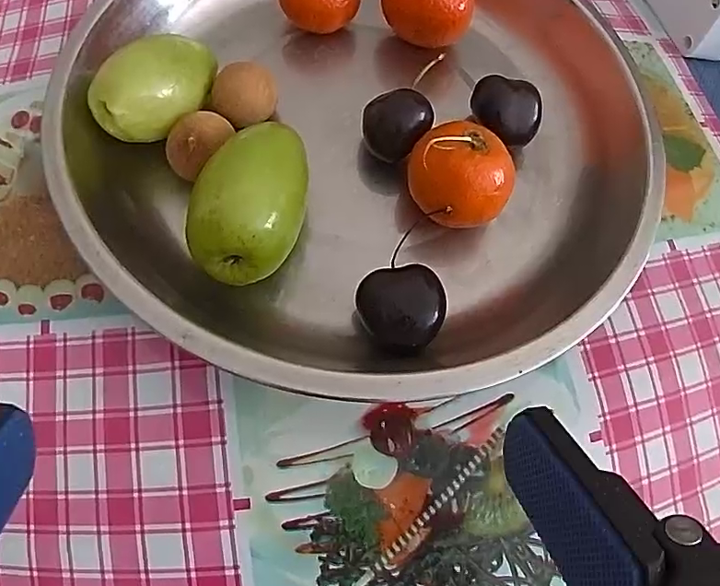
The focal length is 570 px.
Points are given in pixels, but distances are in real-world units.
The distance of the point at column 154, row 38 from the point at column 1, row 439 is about 163 millimetres.
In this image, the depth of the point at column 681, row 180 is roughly 228 millimetres.
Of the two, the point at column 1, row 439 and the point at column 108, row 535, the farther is the point at column 108, row 535.
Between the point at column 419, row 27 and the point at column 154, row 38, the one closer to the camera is the point at column 154, row 38.
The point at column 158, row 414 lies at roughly 170 millimetres from the camera.
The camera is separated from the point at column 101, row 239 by 157 millimetres.
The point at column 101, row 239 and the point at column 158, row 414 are 59 millimetres apart.
